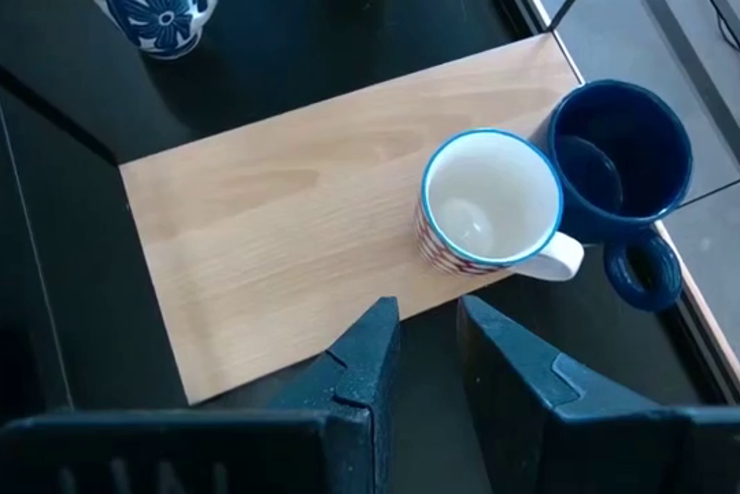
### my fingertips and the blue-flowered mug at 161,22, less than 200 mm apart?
No

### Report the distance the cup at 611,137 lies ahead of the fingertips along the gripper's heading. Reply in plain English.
I'd say 272 mm.

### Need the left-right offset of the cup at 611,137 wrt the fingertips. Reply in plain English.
That's 164 mm right.

